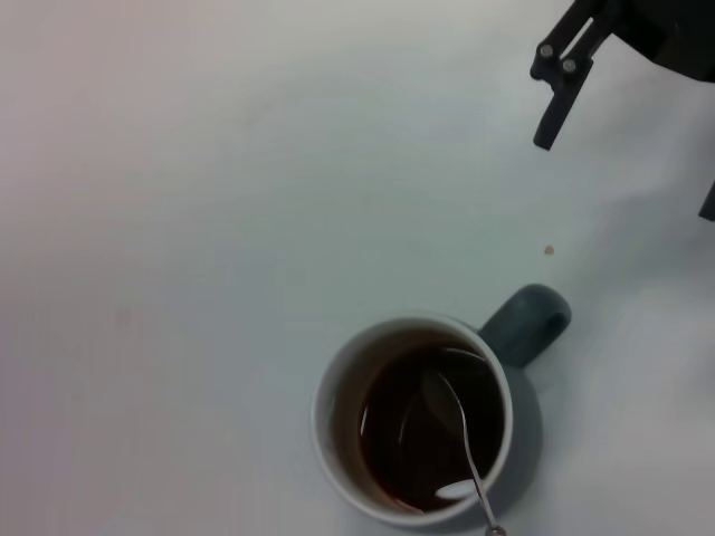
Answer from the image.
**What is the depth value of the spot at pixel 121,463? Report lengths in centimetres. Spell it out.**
thirty-nine centimetres

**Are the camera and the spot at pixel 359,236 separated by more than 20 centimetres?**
yes

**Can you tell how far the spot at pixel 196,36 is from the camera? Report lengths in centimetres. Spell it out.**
forty-six centimetres

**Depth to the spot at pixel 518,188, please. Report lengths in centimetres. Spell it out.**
thirty-six centimetres

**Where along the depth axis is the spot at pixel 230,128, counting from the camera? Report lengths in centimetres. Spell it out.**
forty-three centimetres

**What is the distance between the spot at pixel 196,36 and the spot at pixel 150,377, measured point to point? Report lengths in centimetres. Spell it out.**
twenty-three centimetres

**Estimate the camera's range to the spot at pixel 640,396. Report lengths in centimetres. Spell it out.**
thirty-one centimetres

